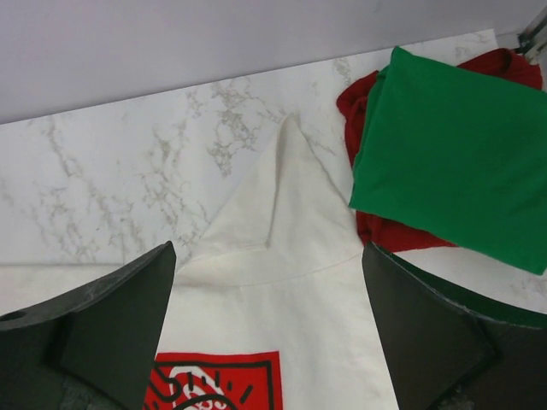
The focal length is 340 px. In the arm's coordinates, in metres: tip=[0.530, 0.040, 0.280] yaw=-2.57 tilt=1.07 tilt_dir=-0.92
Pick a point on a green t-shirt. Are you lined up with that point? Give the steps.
Green t-shirt: at (450, 166)
Spot straight below the gripper: (300, 264)
Error right in the picture ~ 0.160 m
Error up in the picture ~ 0.098 m
Picture right, in the arm's axes = (cos(yaw), sin(yaw)) = (cos(-2.57), sin(-2.57)) = (-0.841, -0.541)
Picture up, in the arm's axes = (-sin(yaw), cos(yaw)) = (0.541, -0.841)
Move = error right * picture right + error up * picture up = 0.160 * (-0.841, -0.541) + 0.098 * (0.541, -0.841) = (-0.082, -0.169) m
New position = tip + move = (0.530, 0.040) + (-0.082, -0.169) = (0.448, -0.129) m
Length of the move = sqrt((-0.082)**2 + (-0.169)**2) = 0.188 m
Lined up (within 0.02 m)? 0.188 >= 0.02, so no
